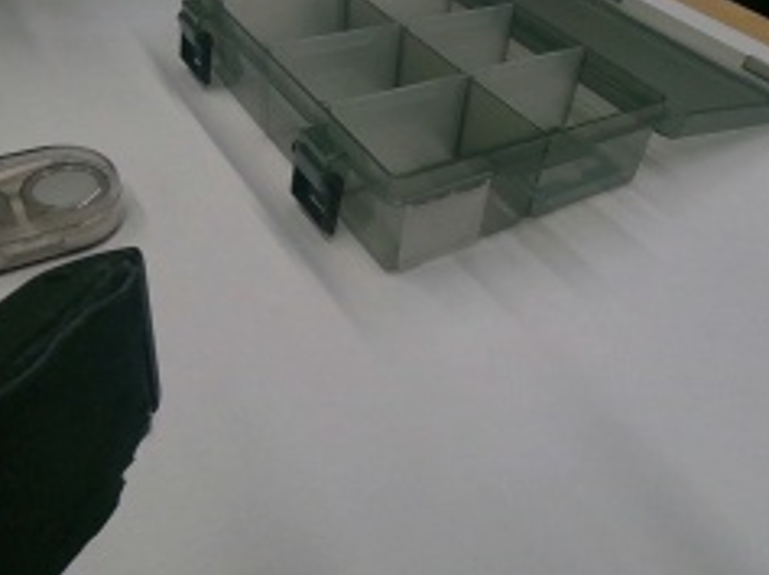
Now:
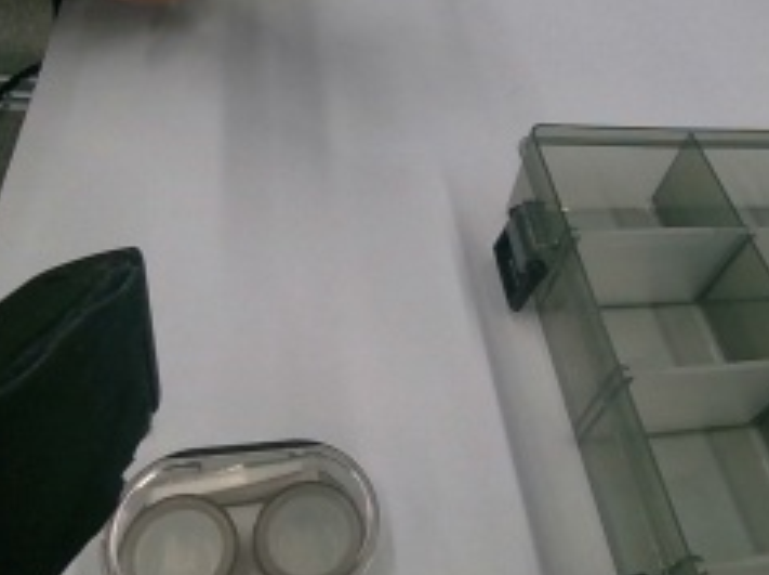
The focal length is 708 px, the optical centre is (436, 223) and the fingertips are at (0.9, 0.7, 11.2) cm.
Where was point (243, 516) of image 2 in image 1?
[9, 188]
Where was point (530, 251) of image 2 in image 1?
[196, 26]
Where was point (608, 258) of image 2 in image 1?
[254, 8]
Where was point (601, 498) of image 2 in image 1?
[285, 145]
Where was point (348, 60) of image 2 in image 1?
out of view
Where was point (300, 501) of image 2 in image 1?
[53, 175]
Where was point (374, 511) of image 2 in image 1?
[111, 168]
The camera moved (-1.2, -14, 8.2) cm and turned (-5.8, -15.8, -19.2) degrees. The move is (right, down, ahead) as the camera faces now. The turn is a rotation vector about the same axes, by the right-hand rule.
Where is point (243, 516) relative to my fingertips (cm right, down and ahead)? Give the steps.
Match in image 1: (9, 188)
Lens distortion: small
Corrected for the turn = (9, 188) rotated by (5.8, 15.8, 19.2) degrees = (276, 28)
Shift in y = 28 - 516 = -488 px
Pixels from centre = 28 - 223 = -195 px
Depth = (focal length * move down - pixels from centre * move ahead) / shift = (708 * (-14) - (-195) * 8.2) / (-488) = (-9912 - (-1599)) / (-488) = -8313 / (-488) = 17.0 cm
Right of the camera = (x - centre x) * depth / focal length = (243 - 436) * 17.0 / 708 = -4.6 cm
Down from the camera = (y - centre y) * depth / focal length = (516 - 223) * 17.0 / 708 = 7.0 cm
Offset = (right, down, depth) - fingertips = (-4.6, 7.0, 17.0) - (0.9, 0.7, 11.2) = (-5.5, 6.3, 5.8) cm
Between the fingers? no
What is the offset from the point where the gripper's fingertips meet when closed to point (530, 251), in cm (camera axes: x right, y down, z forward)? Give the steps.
Match in image 1: (196, 26)
Lens distortion: small
Corrected for the turn = (196, 26) rotated by (5.8, 15.8, 19.2) degrees = (480, -80)
Shift in y = -80 - 251 = -331 px
Pixels from centre = -80 - 223 = -303 px
Depth = (focal length * move down - pixels from centre * move ahead) / shift = (708 * (-14) - (-303) * 8.2) / (-331) = (-9912 - (-2484.6)) / (-331) = -7427.4 / (-331) = 22.4 cm
Right of the camera = (x - centre x) * depth / focal length = (530 - 436) * 22.4 / 708 = 3.0 cm
Down from the camera = (y - centre y) * depth / focal length = (251 - 223) * 22.4 / 708 = 0.9 cm
Offset = (right, down, depth) - fingertips = (3.0, 0.9, 22.4) - (0.9, 0.7, 11.2) = (2.1, 0.2, 11.2) cm
Between the fingers? no
